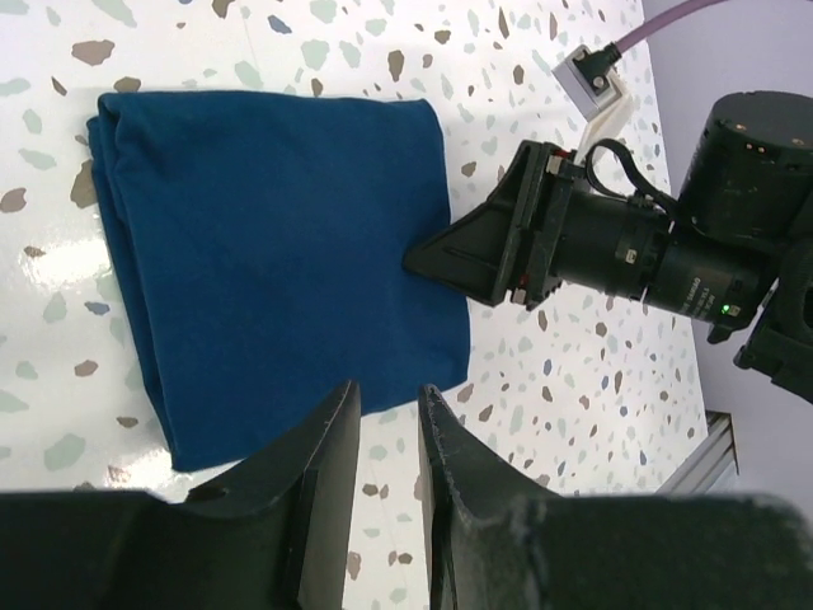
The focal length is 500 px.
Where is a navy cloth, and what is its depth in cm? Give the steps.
Location: (263, 215)
Edges: (120, 286), (414, 243)
Size in the image = √((414 - 120)² + (286 - 243)²) = 297 px
Actual size ≈ 18.6 cm
Depth = focal length · actual size / size in the image = 500 · 18.6 / 297 = 31.3 cm
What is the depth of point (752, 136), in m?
0.210
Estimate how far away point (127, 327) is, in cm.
26.5
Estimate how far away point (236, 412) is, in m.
0.284
